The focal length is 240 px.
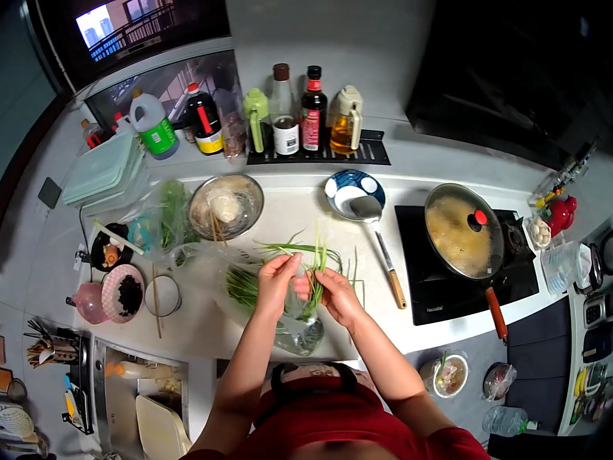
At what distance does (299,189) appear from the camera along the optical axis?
84.8 centimetres

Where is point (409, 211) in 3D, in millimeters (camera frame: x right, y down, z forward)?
(387, -69, 827)

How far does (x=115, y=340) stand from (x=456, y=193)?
1.295m

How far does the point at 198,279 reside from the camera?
2.064 feet

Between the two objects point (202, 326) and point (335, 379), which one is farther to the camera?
point (202, 326)

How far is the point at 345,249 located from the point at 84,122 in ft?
3.696

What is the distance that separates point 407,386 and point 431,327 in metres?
0.370

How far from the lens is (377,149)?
0.656 meters

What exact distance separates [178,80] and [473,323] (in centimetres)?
832.1

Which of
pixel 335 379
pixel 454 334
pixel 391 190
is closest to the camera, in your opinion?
pixel 335 379

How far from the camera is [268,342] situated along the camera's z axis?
1.205 ft

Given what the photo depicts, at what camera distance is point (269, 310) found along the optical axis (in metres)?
0.368

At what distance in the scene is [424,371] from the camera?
1118 mm

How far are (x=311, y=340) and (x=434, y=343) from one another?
39.0 cm

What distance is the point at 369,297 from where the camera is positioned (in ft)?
2.243

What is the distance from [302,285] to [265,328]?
105mm

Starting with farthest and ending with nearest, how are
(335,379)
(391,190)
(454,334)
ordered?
(391,190), (454,334), (335,379)

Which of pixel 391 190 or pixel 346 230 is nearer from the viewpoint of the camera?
pixel 346 230

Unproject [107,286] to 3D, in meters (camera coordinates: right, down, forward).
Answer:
(-0.675, 0.193, 0.577)

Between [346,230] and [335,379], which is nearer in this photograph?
[335,379]

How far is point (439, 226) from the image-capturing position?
0.672m

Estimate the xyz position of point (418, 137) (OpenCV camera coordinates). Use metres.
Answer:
(0.439, -0.356, 0.789)

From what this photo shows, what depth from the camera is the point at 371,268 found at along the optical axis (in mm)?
729
